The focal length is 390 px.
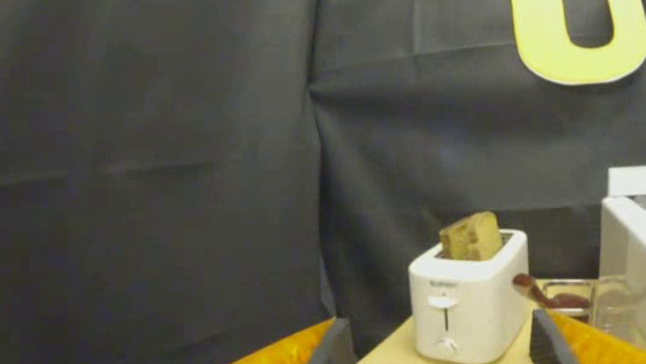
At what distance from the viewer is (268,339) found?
810 millimetres

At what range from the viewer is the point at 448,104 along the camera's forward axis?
0.807 m

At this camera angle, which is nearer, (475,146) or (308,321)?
(475,146)

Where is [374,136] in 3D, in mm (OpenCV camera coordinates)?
(123, -124, 911)

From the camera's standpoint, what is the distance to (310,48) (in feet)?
3.242

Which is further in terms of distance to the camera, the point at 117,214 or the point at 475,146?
the point at 475,146

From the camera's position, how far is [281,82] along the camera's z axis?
0.902 m

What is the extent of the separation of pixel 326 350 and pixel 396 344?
0.525 metres

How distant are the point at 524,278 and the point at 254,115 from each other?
26.15 inches

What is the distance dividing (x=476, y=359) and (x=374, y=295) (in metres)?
0.552

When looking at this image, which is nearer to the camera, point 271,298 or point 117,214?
point 117,214

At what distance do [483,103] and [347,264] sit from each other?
0.589m

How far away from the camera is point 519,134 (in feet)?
2.395

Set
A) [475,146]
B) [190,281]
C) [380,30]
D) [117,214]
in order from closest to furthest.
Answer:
[117,214] < [190,281] < [475,146] < [380,30]

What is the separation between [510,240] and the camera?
0.563 metres

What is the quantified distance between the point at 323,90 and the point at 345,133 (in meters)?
0.144

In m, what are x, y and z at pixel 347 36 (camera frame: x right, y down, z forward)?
(0.047, -0.421, 0.933)

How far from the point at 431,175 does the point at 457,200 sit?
8.6 centimetres

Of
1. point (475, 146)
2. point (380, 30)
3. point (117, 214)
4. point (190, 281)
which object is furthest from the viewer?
point (380, 30)

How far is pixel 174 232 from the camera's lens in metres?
0.690

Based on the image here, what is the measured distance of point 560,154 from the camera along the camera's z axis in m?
0.686

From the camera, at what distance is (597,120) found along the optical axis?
635 millimetres

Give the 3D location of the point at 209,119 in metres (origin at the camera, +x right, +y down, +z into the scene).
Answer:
(-0.237, -0.136, 0.759)
